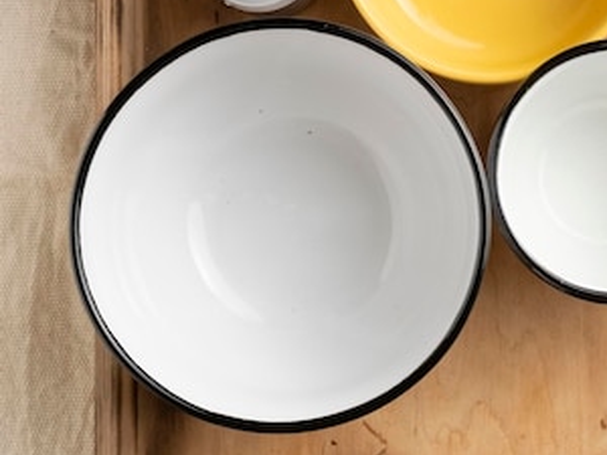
So how far is the wooden tray at (x=535, y=377) from the white enamel bowl at (x=280, y=225)? No need to be exact.
10 centimetres

From the surface at (x=19, y=197), how far is the surface at (x=583, y=336)? No need to be exact.
22 centimetres

How far is the surface at (x=328, y=257) away from the surface at (x=207, y=156)? No need to be exact.
6 centimetres

Camera distance of the white enamel bowl at (x=280, y=225)? No need to be exact.
62 centimetres

How far away does the wooden tray at (x=535, y=377) sit from the point where this was shot? No need to be exact.
61 centimetres

Estimate the camera's range to the surface at (x=583, y=336). No need to be exact.
61 centimetres

Does the surface at (x=207, y=156) sit beyond the 40 centimetres mark from the camera? (yes/no)
yes

What's the range from the camera to the surface at (x=19, y=197)? No need to be exact.
66 centimetres

